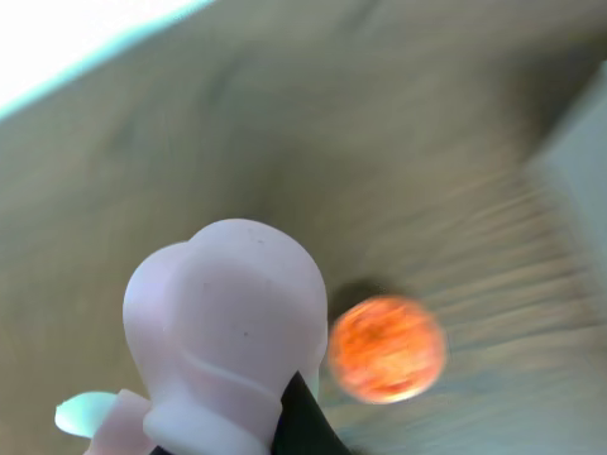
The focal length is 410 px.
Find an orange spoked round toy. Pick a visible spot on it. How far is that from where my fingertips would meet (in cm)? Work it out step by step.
Where the fingertips would meet: at (242, 373), depth ≈ 9.5 cm
Orange spoked round toy: at (386, 343), depth ≈ 20.9 cm
Forward = object depth - fingertip depth = 20.9 - 9.5 = 11.4 cm
Right of the fingertips ≈ 7.2 cm
Down from the fingertips ≈ 2.5 cm
Total distance = sqrt(forward^2 + right^2 + down^2) = sqrt(11.4^2 + 7.2^2 + 2.5^2) = 13.7 cm
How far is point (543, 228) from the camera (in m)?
0.23
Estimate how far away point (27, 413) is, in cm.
28.3
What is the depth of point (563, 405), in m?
0.20
